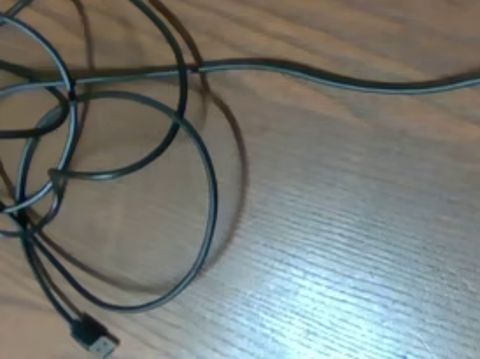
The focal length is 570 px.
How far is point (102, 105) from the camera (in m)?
0.36
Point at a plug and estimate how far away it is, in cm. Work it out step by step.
Location: (91, 335)
Opposite edges: (77, 320), (109, 353)
Size in pixels = sqrt((109 - 77)^2 + (353 - 320)^2) = 46 px
Real size ≈ 3.2 cm
Distance = focal length * real size / size in pixels = 570 * 3.2 / 46 = 39.7 cm
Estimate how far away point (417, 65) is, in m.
0.29
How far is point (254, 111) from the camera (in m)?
0.33
